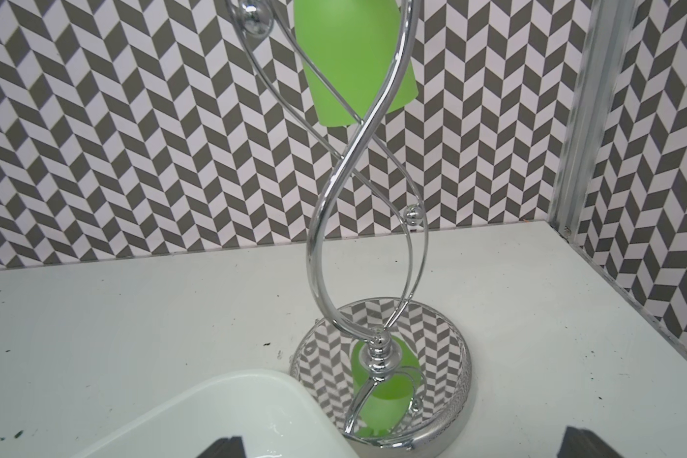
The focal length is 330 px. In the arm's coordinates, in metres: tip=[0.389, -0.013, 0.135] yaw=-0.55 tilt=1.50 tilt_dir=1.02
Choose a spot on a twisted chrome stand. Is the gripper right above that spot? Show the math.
Twisted chrome stand: at (378, 357)
Going straight down, the gripper lands: below the image
Error right in the image ≈ -0.009 m
Error up in the image ≈ 0.118 m
Image right, in the arm's axes = (cos(yaw), sin(yaw)) = (cos(-0.55), sin(-0.55)) = (0.853, -0.523)
Image up, in the arm's axes = (-sin(yaw), cos(yaw)) = (0.523, 0.853)
Move = error right × image right + error up × image up = -0.009 × (0.853, -0.523) + 0.118 × (0.523, 0.853) = (0.054, 0.105) m
Target = tip + move = (0.389, -0.013) + (0.054, 0.105) = (0.443, 0.092) m
Length of the move = √(0.054² + 0.105²) = 0.118 m
Lined up (within 0.02 m)? 0.118 ≥ 0.02, so no
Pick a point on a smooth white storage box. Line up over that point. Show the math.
Smooth white storage box: at (213, 409)
Going straight down, the gripper lands: below the image
Error right in the image ≈ -0.102 m
Error up in the image ≈ 0.063 m
Image right, in the arm's axes = (cos(yaw), sin(yaw)) = (cos(-0.55), sin(-0.55)) = (0.853, -0.523)
Image up, in the arm's axes = (-sin(yaw), cos(yaw)) = (0.523, 0.853)
Move = error right × image right + error up × image up = -0.102 × (0.853, -0.523) + 0.063 × (0.523, 0.853) = (-0.054, 0.107) m
Target = tip + move = (0.389, -0.013) + (-0.054, 0.107) = (0.335, 0.094) m
Length of the move = √((-0.054)² + 0.107²) = 0.120 m
Lined up before the move (within 0.02 m)? 0.120 ≥ 0.02, so no
